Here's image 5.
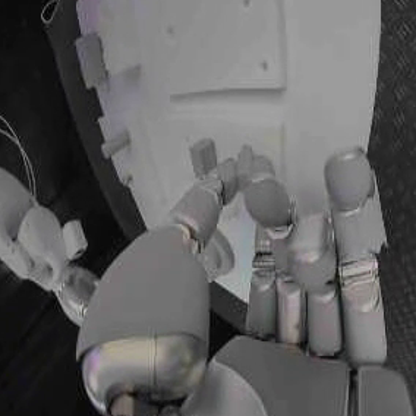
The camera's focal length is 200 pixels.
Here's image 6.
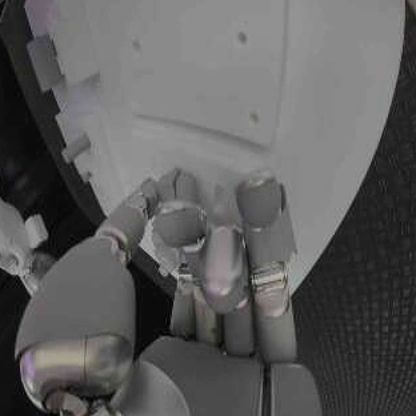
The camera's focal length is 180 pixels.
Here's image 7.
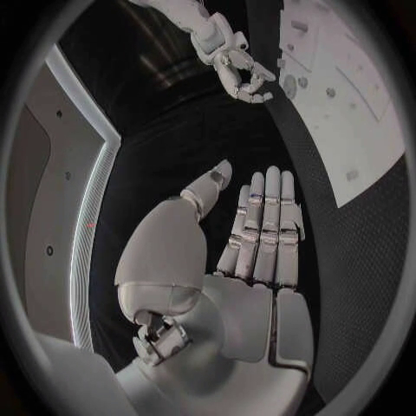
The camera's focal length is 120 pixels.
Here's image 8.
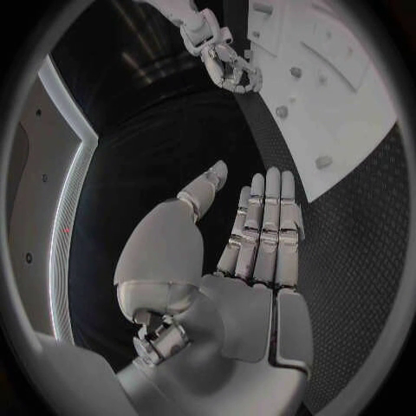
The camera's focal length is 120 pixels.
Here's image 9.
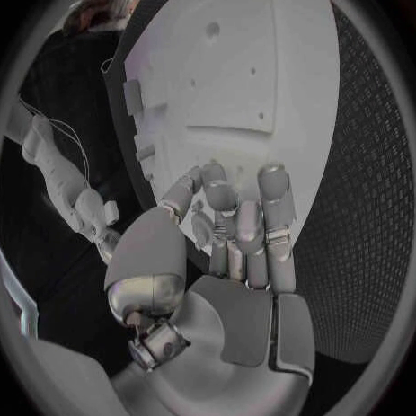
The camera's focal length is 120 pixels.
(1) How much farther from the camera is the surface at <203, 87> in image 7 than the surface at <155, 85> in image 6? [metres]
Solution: 1.053 m.
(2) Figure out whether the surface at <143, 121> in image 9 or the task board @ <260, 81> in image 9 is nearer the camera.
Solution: The task board @ <260, 81> in image 9.
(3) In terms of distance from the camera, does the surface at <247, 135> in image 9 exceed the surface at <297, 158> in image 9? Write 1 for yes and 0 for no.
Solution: 1
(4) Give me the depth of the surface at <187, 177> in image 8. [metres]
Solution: 0.778 m.
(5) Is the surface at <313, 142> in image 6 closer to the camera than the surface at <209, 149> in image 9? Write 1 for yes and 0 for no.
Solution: 1
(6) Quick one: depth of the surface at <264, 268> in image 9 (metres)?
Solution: 0.082 m.
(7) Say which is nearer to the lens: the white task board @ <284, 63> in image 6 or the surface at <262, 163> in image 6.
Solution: The white task board @ <284, 63> in image 6.
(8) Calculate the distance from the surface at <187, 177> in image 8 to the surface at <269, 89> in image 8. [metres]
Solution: 0.645 m.
